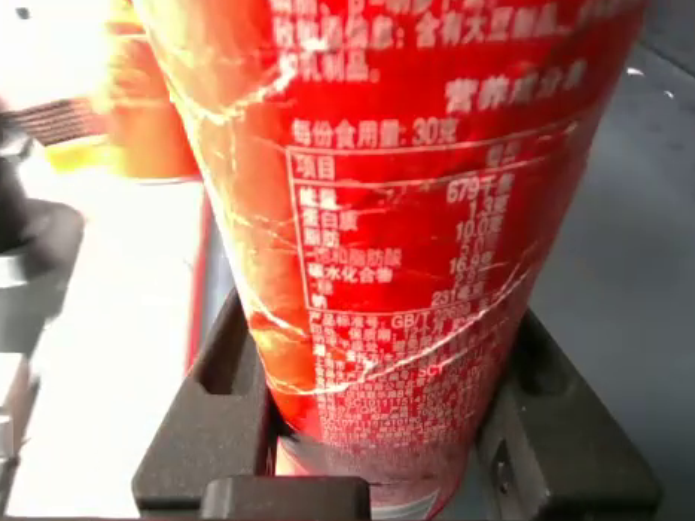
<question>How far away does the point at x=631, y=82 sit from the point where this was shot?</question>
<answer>32.6 centimetres.</answer>
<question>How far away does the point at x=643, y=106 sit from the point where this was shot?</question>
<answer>31.8 centimetres.</answer>
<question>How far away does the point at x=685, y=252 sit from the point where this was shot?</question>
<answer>27.2 centimetres.</answer>
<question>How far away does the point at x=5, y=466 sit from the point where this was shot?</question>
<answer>35.5 centimetres.</answer>
